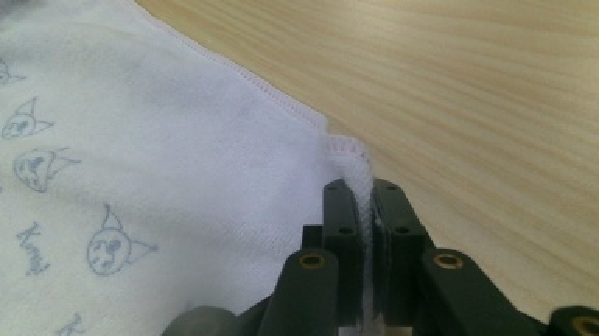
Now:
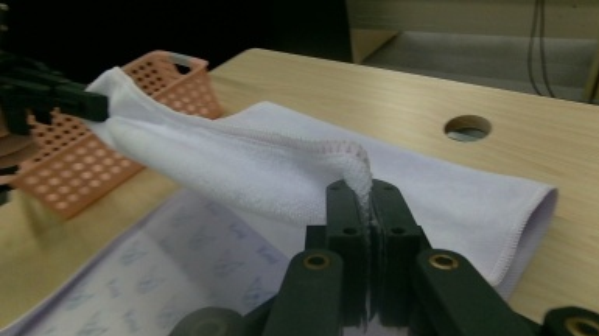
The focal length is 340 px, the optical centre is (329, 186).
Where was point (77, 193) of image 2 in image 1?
out of view
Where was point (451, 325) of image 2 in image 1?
on the gripper
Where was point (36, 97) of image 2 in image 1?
out of view
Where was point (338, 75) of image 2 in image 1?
out of view
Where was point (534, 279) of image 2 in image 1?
out of view
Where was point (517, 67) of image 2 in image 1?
out of view
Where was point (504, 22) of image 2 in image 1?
out of view
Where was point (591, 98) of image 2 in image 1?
out of view
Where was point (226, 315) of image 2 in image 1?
on the gripper
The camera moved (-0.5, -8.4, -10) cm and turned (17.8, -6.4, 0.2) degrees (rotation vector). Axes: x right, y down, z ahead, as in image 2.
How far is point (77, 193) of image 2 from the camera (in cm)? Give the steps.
Match in image 1: out of view, so can't triangulate
Estimated depth ≈ 43.9 cm
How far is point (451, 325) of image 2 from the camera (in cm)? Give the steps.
Match in image 1: it moves with the camera, so can't triangulate
Estimated depth ≈ 5.3 cm
